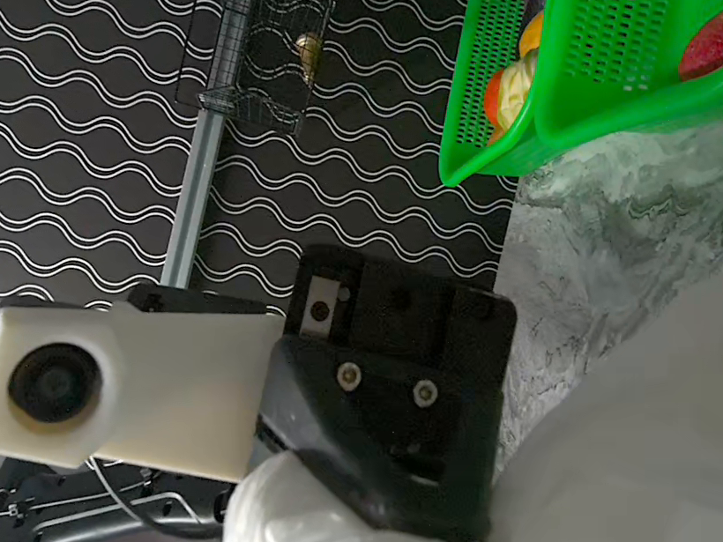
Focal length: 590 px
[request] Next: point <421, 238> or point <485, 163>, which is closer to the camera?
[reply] point <485, 163>
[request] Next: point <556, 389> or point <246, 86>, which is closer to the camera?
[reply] point <556, 389>
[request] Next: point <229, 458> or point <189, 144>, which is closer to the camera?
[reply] point <229, 458>
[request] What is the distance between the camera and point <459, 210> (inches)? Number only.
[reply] 31.3
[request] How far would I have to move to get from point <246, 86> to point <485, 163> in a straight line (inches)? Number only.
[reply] 12.7
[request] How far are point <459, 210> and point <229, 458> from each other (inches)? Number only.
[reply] 25.4
